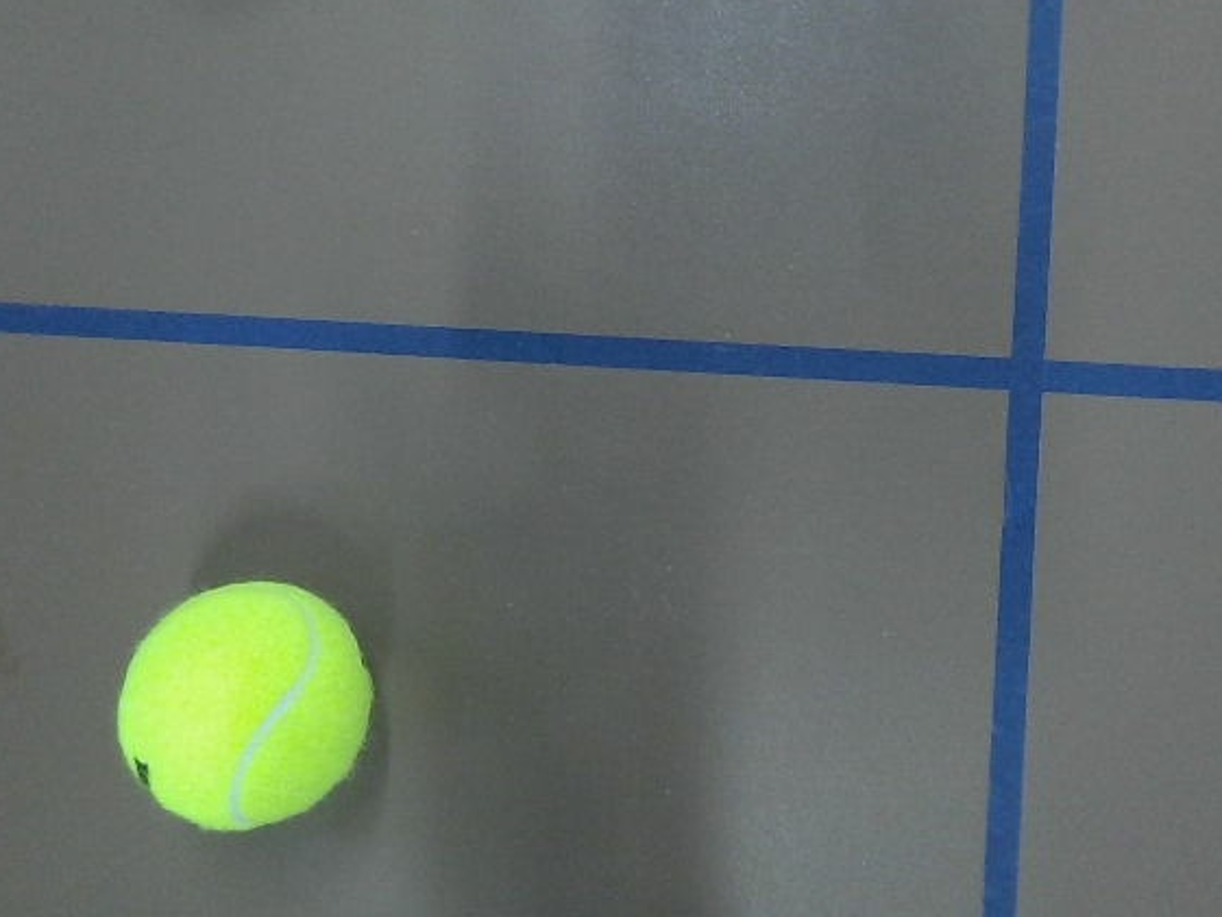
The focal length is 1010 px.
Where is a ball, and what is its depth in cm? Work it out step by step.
Location: (247, 698)
Opposite edges: (118, 705), (371, 705)
Apparent span = 371 - 118 = 253 px
Physical span ~ 6.7 cm
Distance = focal length * physical span / apparent span = 1010 * 6.7 / 253 = 26.7 cm
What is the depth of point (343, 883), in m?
0.33
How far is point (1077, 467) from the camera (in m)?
0.31
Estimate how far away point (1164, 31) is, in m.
0.32
